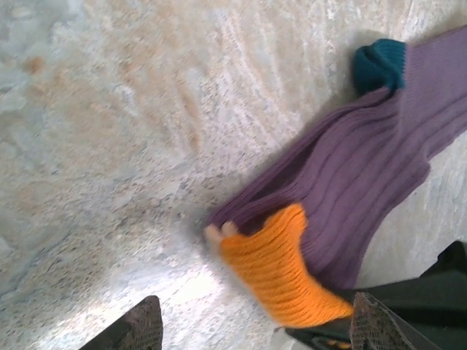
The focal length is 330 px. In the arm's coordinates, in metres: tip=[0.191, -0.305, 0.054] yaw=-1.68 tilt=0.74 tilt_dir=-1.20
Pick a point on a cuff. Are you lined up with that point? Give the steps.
Cuff: pixel (281, 269)
Spot straight below the gripper: (185, 268)
Error right in the picture ~ 0.026 m
Error up in the picture ~ 0.002 m
Picture right, in the arm's axes = (cos(yaw), sin(yaw)) = (cos(-1.68), sin(-1.68)) = (-0.109, -0.994)
Picture up, in the arm's axes = (-sin(yaw), cos(yaw)) = (0.994, -0.109)
Move = error right * picture right + error up * picture up = 0.026 * (-0.109, -0.994) + 0.002 * (0.994, -0.109) = (-0.001, -0.026) m
New position = tip + move = (0.191, -0.305) + (-0.001, -0.026) = (0.190, -0.331) m
Distance to move = sqrt((-0.001)**2 + (-0.026)**2) = 0.026 m
Lined up (within 0.02 m)? 0.026 >= 0.02, so no
